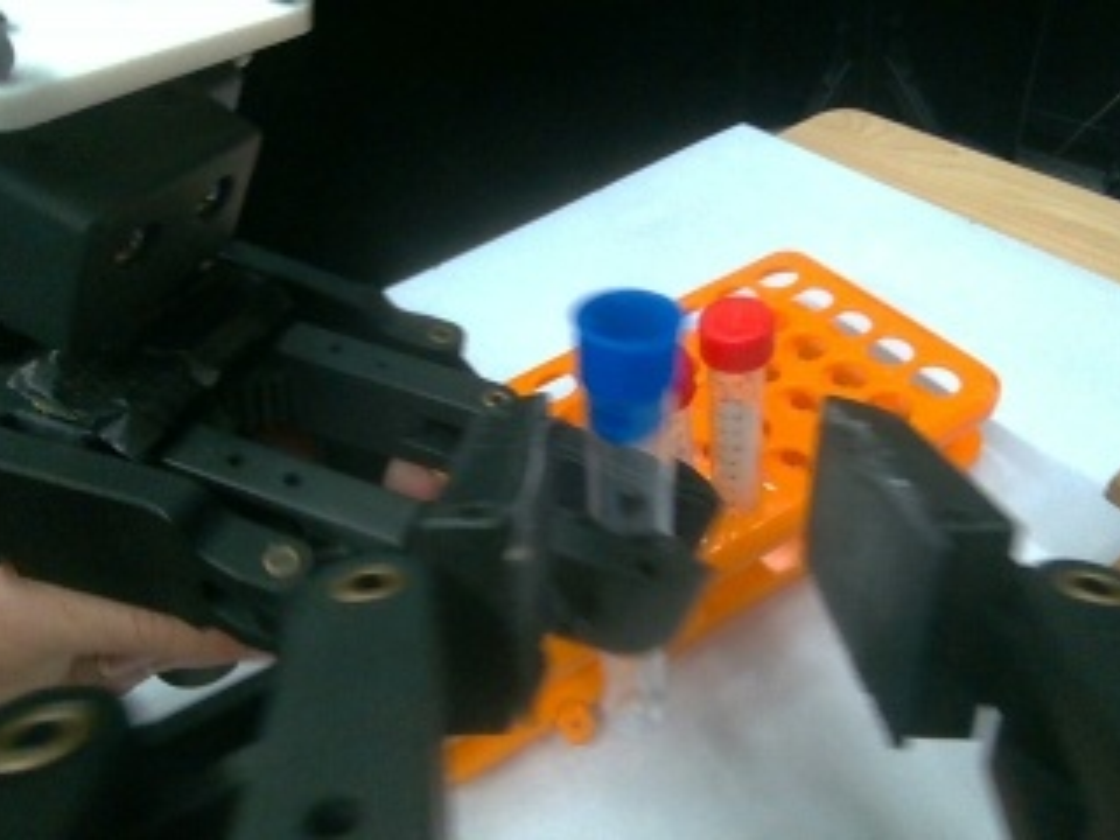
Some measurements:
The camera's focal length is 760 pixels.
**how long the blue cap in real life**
approximately 2.2 cm

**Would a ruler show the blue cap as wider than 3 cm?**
no

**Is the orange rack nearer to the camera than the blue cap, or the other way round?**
the blue cap

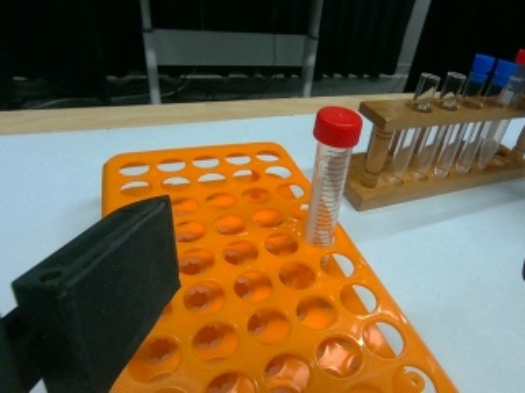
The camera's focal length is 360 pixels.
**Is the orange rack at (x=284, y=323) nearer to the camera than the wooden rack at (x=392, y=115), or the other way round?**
the orange rack

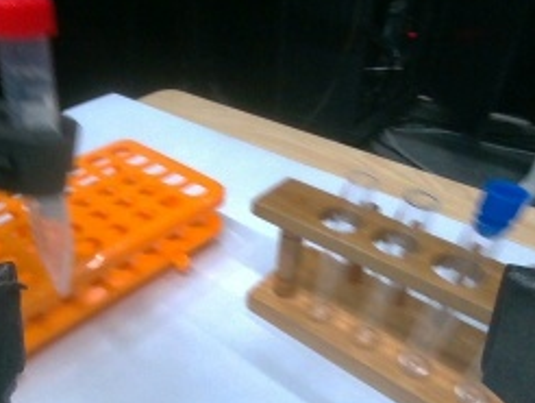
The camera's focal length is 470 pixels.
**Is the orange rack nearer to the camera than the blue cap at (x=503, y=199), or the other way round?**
the blue cap

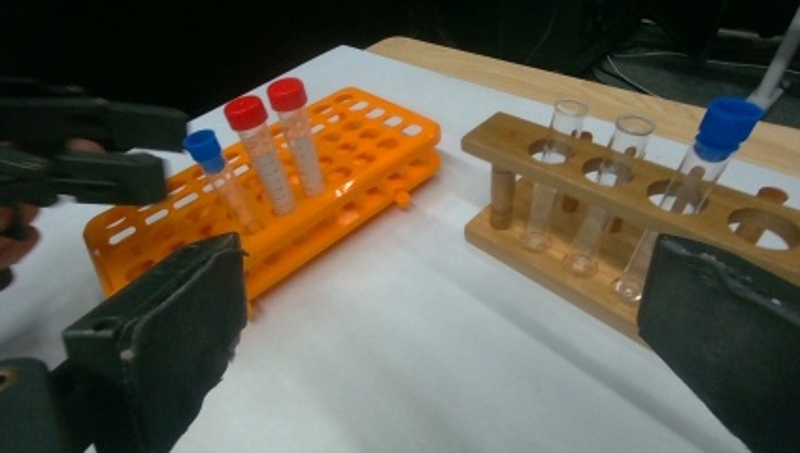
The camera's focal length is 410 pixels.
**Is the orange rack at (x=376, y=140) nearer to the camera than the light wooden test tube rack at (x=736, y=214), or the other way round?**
the light wooden test tube rack

